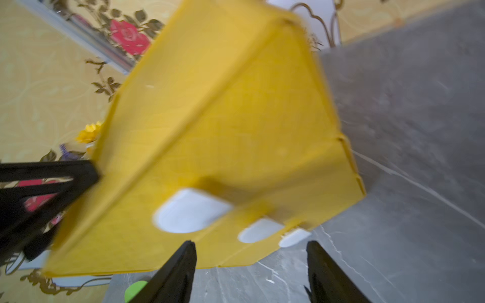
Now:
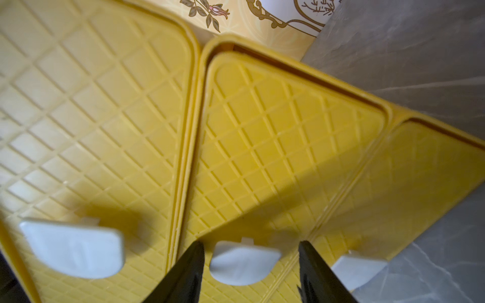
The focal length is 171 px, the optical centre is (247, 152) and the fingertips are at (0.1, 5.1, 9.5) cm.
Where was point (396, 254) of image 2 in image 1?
[312, 229]
